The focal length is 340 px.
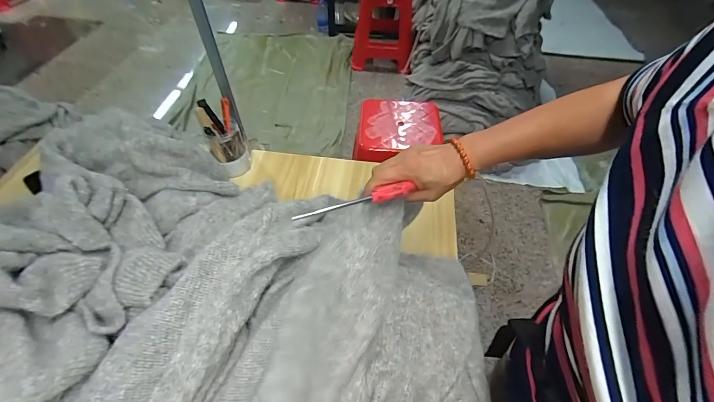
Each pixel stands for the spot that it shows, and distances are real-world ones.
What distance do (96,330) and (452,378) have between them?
485 mm

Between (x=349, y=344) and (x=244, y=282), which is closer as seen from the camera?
(x=349, y=344)

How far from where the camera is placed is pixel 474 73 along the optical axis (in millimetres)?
1678

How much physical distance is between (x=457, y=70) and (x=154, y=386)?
1.72 meters

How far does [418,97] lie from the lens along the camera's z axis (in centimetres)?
183.9

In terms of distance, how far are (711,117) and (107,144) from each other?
0.78 m

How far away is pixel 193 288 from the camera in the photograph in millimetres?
469

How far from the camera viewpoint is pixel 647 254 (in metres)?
0.21

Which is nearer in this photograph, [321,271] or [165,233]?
[321,271]

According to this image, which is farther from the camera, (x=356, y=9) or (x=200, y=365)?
(x=356, y=9)

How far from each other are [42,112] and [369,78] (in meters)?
1.71

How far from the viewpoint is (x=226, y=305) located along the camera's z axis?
0.45 meters

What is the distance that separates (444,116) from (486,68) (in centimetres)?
32.1

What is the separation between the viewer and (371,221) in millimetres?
449

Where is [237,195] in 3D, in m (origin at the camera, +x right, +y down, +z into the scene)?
(-0.248, -0.011, 0.699)

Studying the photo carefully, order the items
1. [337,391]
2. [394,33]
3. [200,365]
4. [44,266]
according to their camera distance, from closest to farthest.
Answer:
[337,391] < [200,365] < [44,266] < [394,33]

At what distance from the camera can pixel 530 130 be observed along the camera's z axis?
427 millimetres

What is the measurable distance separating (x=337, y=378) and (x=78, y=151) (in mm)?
641

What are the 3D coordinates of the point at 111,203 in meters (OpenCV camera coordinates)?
(-0.413, 0.004, 0.569)

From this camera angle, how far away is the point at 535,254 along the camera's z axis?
4.674 feet

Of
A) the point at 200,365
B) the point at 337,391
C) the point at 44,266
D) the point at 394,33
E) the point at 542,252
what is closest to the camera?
the point at 337,391

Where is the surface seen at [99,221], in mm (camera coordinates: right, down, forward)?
(-417, 33, 548)

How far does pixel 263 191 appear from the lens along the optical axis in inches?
27.17
